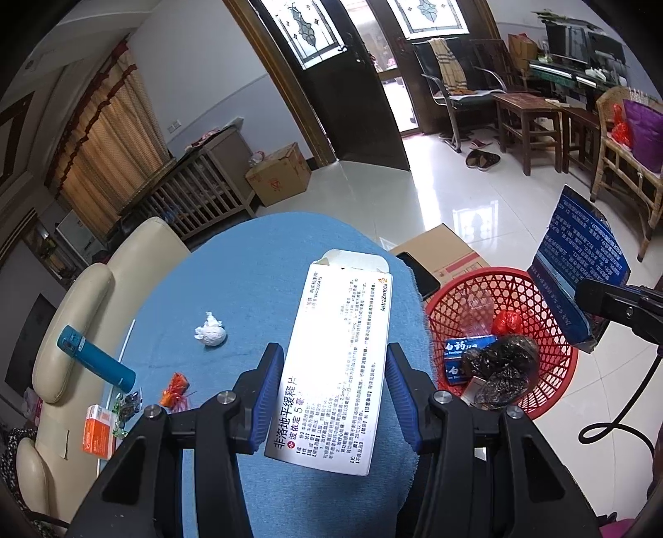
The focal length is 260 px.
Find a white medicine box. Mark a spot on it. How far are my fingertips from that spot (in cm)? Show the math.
Where the fingertips would meet: pixel (330, 350), depth ≈ 13.1 cm
White medicine box: pixel (336, 364), depth ≈ 9.8 cm
Forward = object depth − fingertip depth = 9.8 − 13.1 = -3.3 cm
Right of the fingertips ≈ 0.2 cm
Down from the fingertips ≈ -0.3 cm
Straight-line distance = √(forward² + right² + down²) = √((-3.3)² + 0.2² + (-0.3)²) = 3.3 cm
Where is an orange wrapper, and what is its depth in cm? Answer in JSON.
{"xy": [176, 391], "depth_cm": 34.5}
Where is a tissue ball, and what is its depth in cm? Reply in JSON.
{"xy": [210, 331], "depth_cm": 37.7}
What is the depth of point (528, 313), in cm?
32.1
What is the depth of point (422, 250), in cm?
57.8
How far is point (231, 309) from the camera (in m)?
0.447
